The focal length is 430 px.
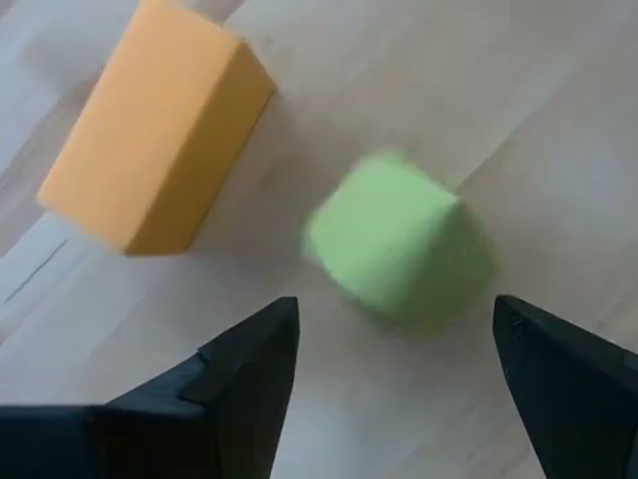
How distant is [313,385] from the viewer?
128mm

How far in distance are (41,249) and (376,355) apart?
0.112 m

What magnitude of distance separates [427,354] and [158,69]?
0.339ft

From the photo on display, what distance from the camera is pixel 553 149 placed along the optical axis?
117mm

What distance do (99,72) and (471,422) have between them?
0.157 meters

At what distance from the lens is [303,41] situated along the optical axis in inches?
5.19

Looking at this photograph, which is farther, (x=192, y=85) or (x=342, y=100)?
(x=342, y=100)

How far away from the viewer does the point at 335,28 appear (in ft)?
0.426

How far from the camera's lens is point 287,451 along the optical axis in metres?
0.129

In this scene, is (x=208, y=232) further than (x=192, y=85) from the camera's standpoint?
Yes

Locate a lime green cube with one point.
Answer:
(399, 256)

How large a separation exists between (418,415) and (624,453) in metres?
0.069

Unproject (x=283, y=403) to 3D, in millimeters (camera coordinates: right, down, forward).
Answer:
(-7, 35, 92)

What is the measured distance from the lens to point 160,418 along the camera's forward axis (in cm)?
4.8

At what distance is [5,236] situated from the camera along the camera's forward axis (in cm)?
14.9

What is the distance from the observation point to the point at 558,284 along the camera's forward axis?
0.378 ft

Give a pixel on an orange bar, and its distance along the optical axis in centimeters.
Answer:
(153,127), 11.0 centimeters

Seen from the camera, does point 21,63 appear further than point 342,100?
Yes

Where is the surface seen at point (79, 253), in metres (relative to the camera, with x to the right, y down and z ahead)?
(-0.075, 0.004, 0.144)
